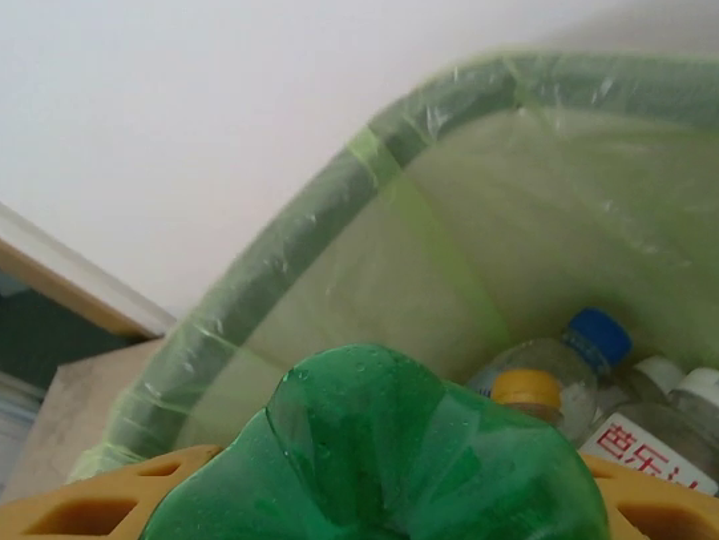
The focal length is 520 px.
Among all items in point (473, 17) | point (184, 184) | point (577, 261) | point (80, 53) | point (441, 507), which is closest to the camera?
point (441, 507)

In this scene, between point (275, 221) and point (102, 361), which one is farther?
point (102, 361)

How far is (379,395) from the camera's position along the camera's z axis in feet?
0.22

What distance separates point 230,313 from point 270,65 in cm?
28.1

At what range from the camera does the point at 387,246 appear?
0.24 metres

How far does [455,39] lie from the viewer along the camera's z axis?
0.39 meters

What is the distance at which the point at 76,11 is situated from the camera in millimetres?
404

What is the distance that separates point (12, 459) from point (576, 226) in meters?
0.94

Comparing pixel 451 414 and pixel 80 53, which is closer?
pixel 451 414

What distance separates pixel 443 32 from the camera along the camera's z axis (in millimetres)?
388

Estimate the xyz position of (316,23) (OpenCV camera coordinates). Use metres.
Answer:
(-0.031, -0.183, 0.392)

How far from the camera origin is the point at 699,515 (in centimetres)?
6.6

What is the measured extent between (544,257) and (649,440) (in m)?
0.10

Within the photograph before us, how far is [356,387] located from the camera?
2.68 inches

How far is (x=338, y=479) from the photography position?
62 mm

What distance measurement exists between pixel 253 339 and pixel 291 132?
0.989ft

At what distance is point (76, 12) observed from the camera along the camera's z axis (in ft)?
1.33

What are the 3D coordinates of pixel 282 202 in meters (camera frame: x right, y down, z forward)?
(-0.081, -0.070, 0.555)

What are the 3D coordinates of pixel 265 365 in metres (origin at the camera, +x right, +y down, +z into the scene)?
(-0.040, 0.041, 0.226)

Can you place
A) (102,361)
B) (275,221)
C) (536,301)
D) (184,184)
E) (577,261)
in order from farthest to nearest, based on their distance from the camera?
1. (102,361)
2. (184,184)
3. (536,301)
4. (577,261)
5. (275,221)

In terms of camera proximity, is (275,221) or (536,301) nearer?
(275,221)

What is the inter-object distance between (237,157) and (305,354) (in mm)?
322

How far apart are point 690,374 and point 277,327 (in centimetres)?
20.4
